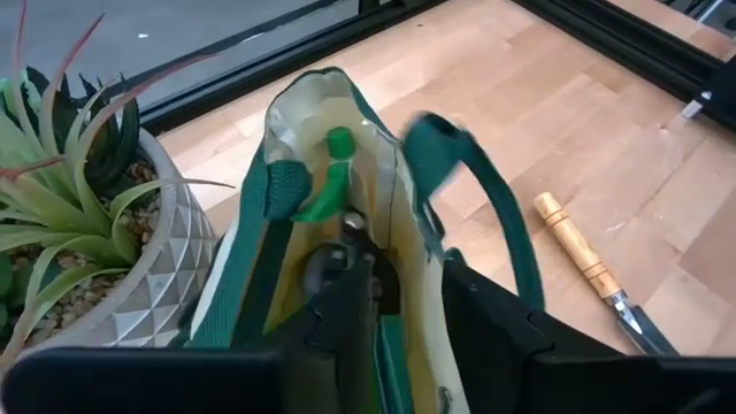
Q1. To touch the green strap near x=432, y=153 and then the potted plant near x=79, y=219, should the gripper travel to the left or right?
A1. left

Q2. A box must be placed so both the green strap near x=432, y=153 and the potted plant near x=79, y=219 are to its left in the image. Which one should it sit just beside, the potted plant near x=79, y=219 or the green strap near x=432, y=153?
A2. the green strap

